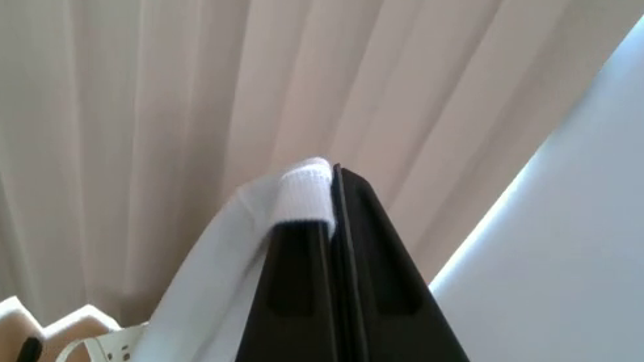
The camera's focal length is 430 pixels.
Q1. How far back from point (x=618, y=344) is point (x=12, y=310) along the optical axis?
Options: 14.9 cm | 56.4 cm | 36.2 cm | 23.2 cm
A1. 36.2 cm

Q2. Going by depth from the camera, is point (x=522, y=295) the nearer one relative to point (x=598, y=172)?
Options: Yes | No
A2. No

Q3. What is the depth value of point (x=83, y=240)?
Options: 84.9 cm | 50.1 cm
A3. 84.9 cm

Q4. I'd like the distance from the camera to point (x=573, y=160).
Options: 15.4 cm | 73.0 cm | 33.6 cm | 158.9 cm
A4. 73.0 cm

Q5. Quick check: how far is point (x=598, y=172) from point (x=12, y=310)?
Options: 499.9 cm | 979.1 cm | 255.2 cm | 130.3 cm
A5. 130.3 cm

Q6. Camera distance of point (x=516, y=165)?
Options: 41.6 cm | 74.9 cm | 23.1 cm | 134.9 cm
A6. 74.9 cm

